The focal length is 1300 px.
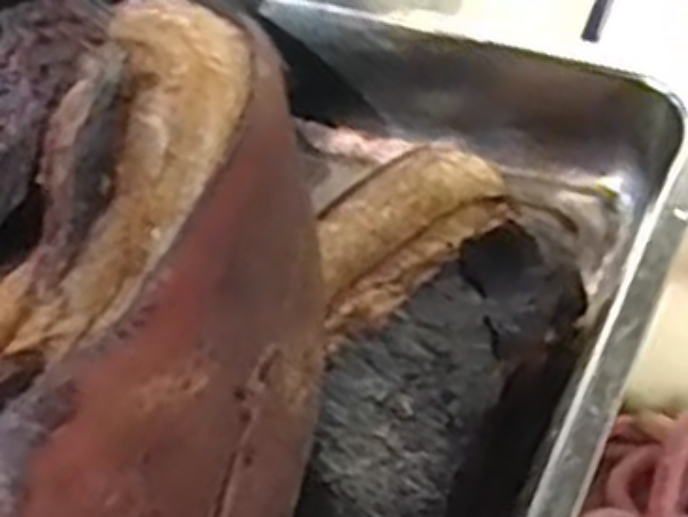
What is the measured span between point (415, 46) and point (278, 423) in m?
0.221

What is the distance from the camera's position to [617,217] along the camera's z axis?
49.6cm

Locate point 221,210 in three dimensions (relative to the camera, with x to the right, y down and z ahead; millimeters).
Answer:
(-33, -13, 350)

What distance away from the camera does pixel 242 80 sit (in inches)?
14.67

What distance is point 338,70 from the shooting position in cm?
53.0

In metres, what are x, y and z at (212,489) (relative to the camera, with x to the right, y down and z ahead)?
(-0.034, 0.059, 0.331)

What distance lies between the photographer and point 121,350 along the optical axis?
33.2 cm

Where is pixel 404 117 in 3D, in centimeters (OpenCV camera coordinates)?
(2.5, -5.8, 54.6)

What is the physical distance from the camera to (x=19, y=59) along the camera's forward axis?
44.5 cm

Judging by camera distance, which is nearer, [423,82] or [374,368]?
[374,368]

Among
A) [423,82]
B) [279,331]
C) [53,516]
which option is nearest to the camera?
[53,516]

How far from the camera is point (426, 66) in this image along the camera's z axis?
530mm

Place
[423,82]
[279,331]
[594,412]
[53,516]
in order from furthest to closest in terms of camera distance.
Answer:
[423,82], [594,412], [279,331], [53,516]

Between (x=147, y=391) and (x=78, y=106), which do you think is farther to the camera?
(x=78, y=106)

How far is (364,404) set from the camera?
0.400m

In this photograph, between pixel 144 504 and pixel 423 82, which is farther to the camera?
pixel 423 82

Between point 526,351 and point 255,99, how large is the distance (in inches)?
5.02

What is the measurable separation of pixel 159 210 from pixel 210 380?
5.3cm

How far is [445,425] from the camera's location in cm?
40.1

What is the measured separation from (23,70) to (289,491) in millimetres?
183

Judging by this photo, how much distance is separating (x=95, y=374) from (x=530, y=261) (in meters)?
0.165

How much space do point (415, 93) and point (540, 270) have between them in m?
0.134

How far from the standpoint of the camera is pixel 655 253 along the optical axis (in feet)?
1.418
